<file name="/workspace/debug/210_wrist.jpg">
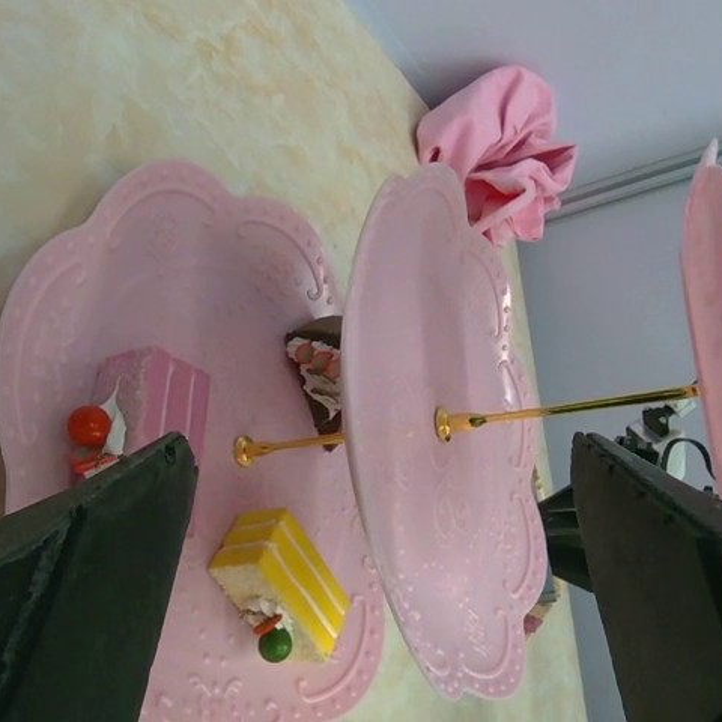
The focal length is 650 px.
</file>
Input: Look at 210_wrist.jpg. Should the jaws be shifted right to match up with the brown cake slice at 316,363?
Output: no
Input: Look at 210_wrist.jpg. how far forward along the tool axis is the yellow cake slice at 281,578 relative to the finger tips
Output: 0.023 metres
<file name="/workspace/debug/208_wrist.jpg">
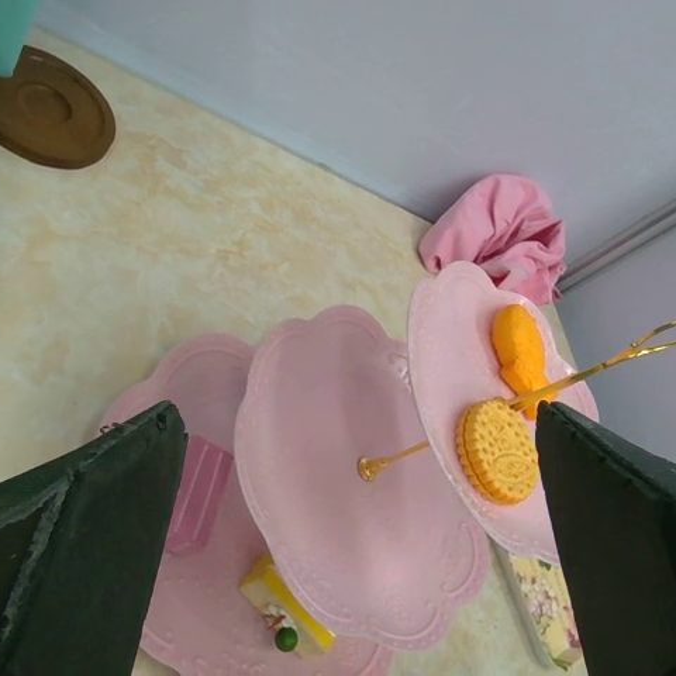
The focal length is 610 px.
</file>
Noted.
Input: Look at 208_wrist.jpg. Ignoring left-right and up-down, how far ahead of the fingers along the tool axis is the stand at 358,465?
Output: 0.094 metres
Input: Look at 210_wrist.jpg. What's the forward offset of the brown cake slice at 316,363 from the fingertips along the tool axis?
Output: 0.140 metres
